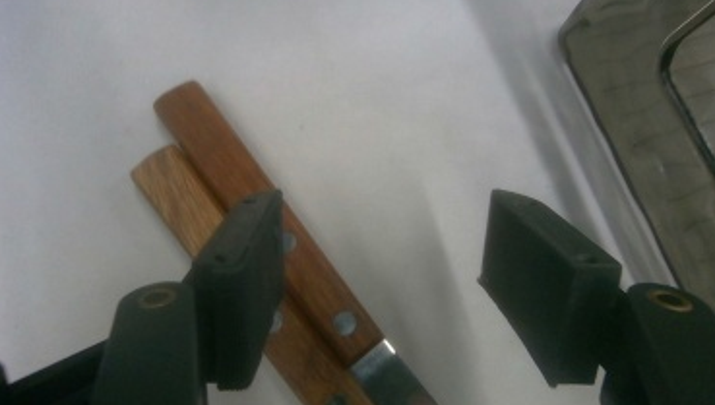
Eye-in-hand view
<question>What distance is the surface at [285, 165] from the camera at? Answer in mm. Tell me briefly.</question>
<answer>The camera sees the surface at [285, 165] at a depth of 136 mm.</answer>
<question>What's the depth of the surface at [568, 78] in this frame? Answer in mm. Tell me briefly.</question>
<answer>The surface at [568, 78] lies at roughly 150 mm from the camera.</answer>
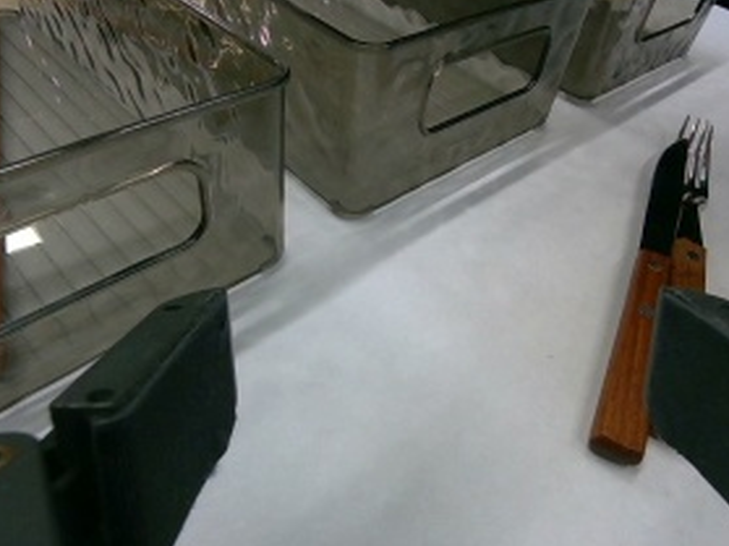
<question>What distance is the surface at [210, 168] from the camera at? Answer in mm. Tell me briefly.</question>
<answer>The camera sees the surface at [210, 168] at a depth of 166 mm.</answer>
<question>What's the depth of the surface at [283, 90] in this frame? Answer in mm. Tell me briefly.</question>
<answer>The surface at [283, 90] lies at roughly 170 mm from the camera.</answer>
